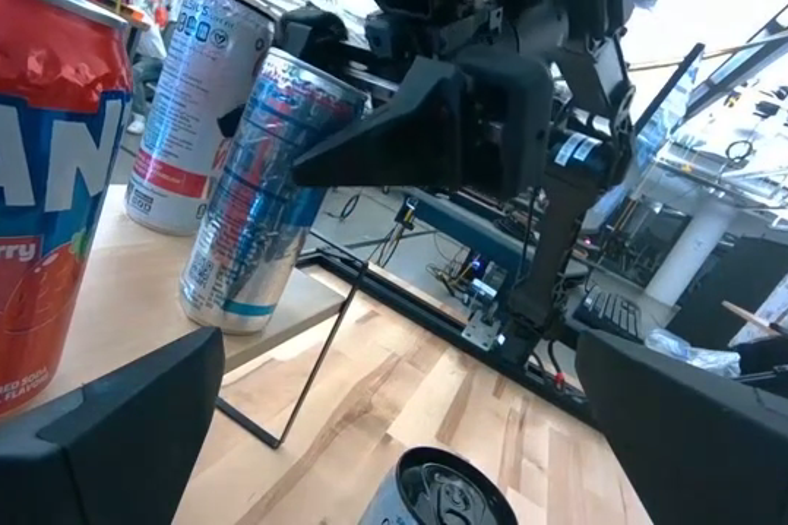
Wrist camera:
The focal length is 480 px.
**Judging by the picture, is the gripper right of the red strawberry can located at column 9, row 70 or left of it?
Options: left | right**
right

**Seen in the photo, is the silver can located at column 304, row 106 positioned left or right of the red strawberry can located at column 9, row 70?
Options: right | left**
right

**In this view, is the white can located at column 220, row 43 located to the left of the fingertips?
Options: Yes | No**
Yes

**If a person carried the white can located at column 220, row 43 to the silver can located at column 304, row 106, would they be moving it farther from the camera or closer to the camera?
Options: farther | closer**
closer

